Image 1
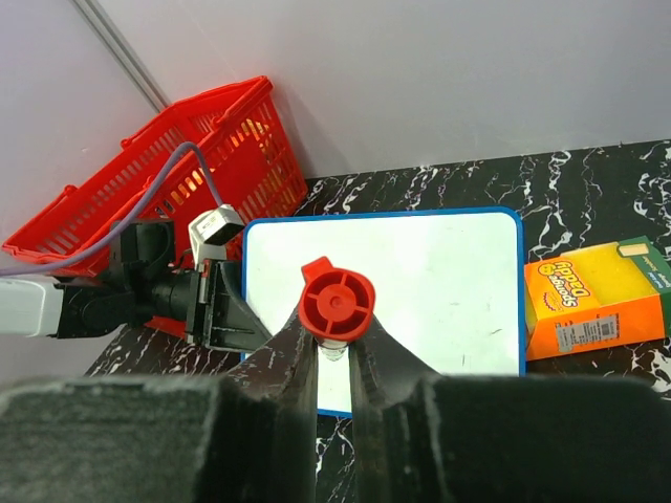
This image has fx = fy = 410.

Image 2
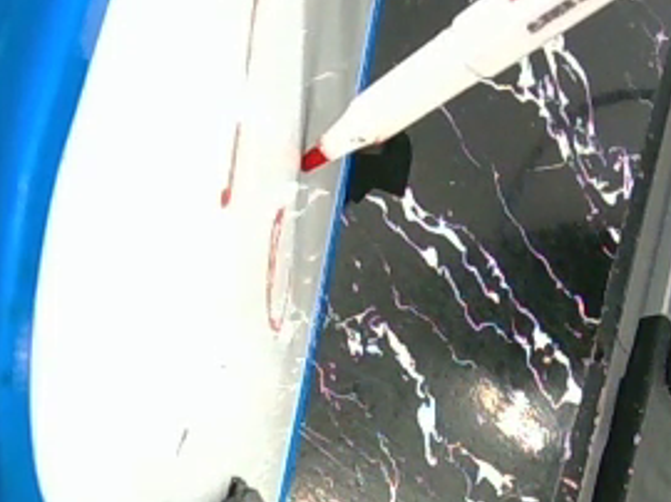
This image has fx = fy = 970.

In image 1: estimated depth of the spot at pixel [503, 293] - 356 millimetres
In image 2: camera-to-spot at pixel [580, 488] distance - 397 millimetres
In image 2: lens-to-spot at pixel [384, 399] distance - 312 millimetres
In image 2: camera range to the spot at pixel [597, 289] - 430 millimetres
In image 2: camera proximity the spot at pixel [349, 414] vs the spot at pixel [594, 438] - the spot at pixel [349, 414]
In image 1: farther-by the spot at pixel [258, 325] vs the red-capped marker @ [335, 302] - 347 millimetres
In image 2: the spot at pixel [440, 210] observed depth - 356 millimetres
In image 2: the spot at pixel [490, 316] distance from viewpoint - 366 millimetres
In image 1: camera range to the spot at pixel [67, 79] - 749 millimetres
